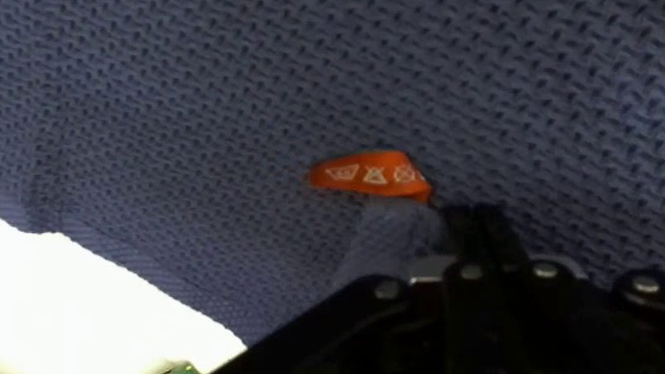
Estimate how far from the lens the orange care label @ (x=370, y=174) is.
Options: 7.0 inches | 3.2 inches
7.0 inches
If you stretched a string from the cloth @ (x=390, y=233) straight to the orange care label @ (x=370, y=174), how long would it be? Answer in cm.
1.8 centimetres.
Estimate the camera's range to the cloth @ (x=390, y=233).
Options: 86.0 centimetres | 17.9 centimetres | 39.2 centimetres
17.9 centimetres
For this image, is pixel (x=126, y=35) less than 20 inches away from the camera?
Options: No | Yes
Yes
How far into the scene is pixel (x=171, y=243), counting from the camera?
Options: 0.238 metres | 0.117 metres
0.238 metres
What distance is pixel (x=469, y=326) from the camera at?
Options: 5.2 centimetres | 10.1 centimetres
10.1 centimetres
